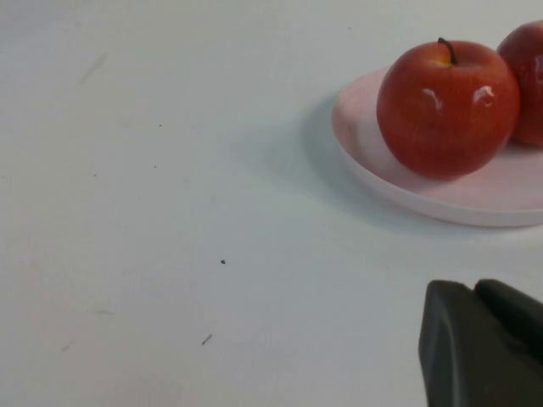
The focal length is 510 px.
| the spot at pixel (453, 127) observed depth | 284mm |
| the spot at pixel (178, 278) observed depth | 278mm |
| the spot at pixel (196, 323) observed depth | 256mm |
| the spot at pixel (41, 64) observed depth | 474mm |
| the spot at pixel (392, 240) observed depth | 294mm |
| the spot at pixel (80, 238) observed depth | 303mm |
